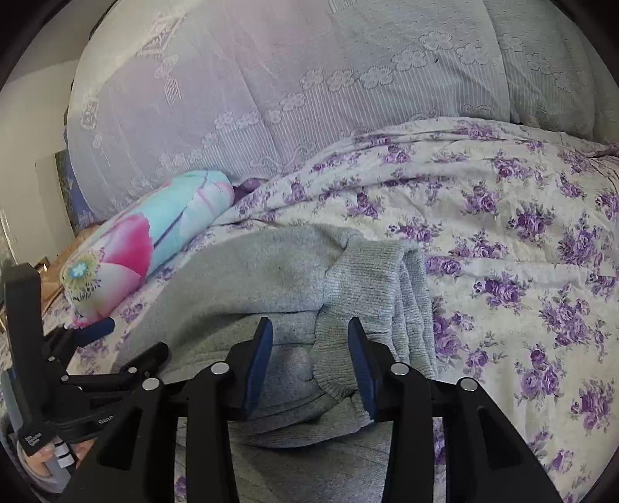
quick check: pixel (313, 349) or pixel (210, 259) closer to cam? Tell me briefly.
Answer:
Comparing pixel (313, 349) with pixel (210, 259), the nearer to the camera is pixel (313, 349).
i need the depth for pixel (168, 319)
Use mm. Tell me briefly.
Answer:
Along the camera's viewing axis, pixel (168, 319) is 173 millimeters out.
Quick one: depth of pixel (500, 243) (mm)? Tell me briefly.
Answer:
Pixel (500, 243) lies at roughly 207 millimeters from the camera.
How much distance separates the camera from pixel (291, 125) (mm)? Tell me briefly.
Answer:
From the viewpoint of this photo, pixel (291, 125) is 400 millimeters away.
